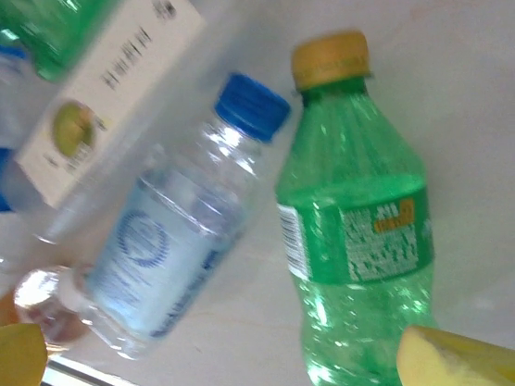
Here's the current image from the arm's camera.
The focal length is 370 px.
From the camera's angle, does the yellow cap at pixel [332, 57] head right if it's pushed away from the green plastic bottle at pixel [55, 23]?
yes

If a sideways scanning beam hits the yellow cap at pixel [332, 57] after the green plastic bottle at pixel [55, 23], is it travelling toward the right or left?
right

